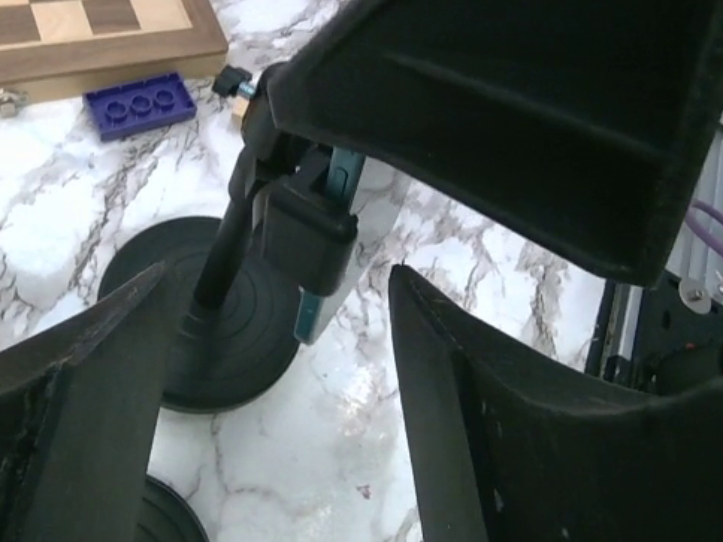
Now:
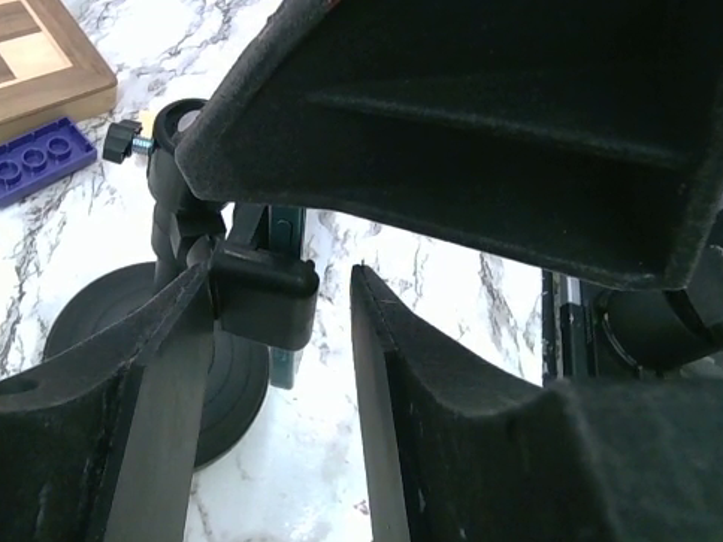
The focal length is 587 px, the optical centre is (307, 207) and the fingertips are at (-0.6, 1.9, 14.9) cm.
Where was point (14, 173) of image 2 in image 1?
[121, 113]
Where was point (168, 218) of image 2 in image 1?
[249, 161]
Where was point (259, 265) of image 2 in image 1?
[310, 205]
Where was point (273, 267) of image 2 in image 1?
[321, 210]
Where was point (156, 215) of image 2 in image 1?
[239, 159]
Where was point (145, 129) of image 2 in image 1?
[253, 79]
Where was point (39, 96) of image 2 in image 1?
[157, 49]
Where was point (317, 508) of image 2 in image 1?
[322, 480]
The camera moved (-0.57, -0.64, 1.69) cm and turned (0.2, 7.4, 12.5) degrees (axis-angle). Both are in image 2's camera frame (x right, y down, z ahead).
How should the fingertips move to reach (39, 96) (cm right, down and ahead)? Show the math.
Same point in image 1: (157, 49)
Lens distortion: small
Without the rotation = (157, 49) rotated by (-0.2, -7.4, -12.5) degrees = (41, 90)
Parallax in y = 90 − 96 = -6 px, too small to triangulate
Estimated depth ≈ 34.2 cm
Right of the camera = (x − centre x) × depth / focal length = (39 − 307) × 34.2 / 587 = -15.6 cm
Down from the camera = (y − centre y) × depth / focal length = (96 − 207) × 34.2 / 587 = -6.5 cm
From the fingertips = (right, down, depth) − fingertips = (-15.6, -6.5, 34.2) − (-0.6, 1.9, 14.9) = (-15.0, -8.4, 19.3) cm
Between the fingers? no
